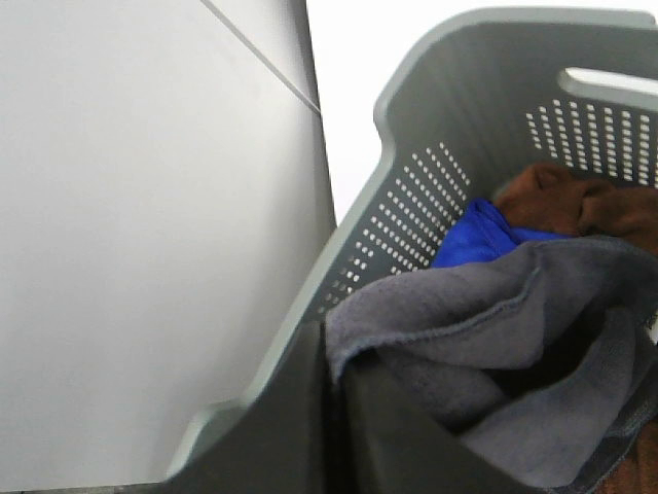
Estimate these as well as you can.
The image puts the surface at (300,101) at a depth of 61.2 centimeters.
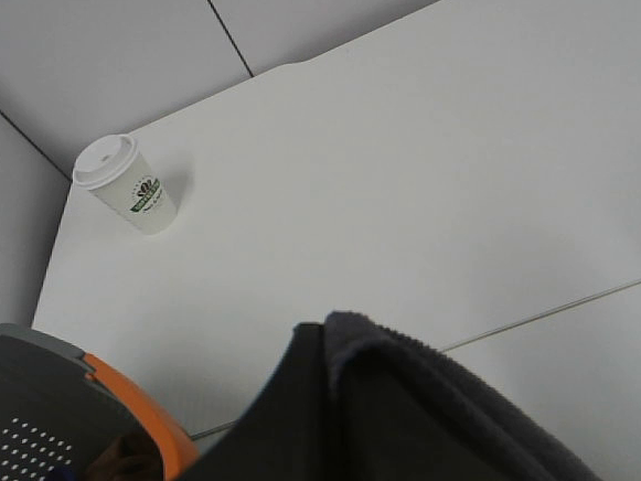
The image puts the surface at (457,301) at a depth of 50.0 centimeters.
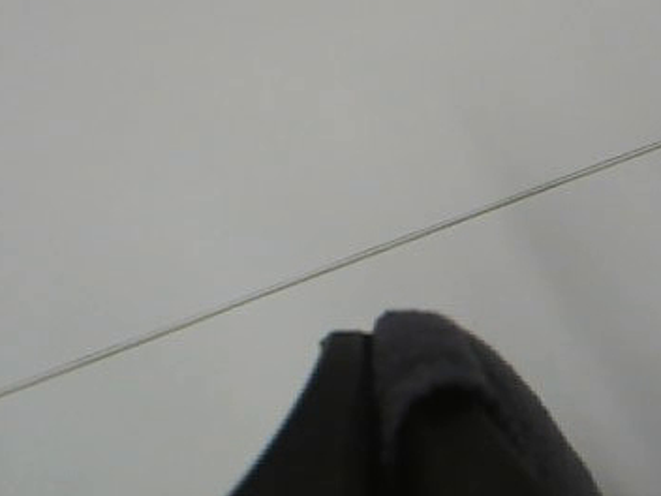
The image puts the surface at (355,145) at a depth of 54.2 centimeters.
